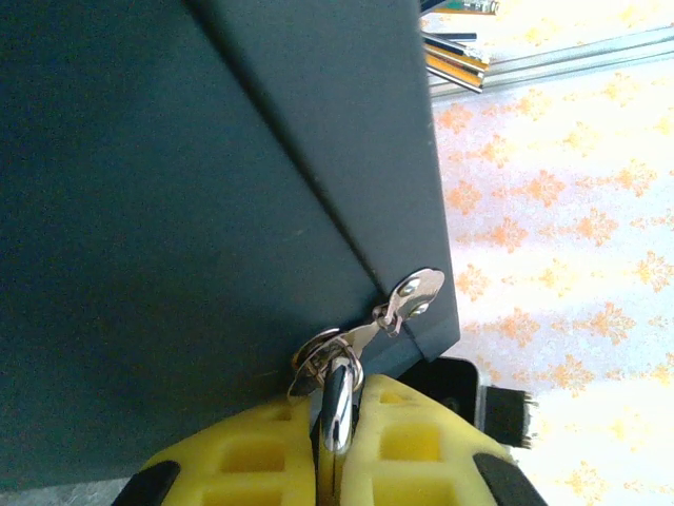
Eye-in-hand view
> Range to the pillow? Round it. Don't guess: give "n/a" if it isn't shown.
n/a
> need distance point x=321, y=350 to the silvery hasp at x=414, y=294
Round it. Don't guess: give "n/a" if it isn't shown.
Roughly 3 centimetres in a straight line.
> Which of point x=628, y=429 and point x=110, y=462 is at the greater distance from the camera?
Point x=628, y=429 is more distant.
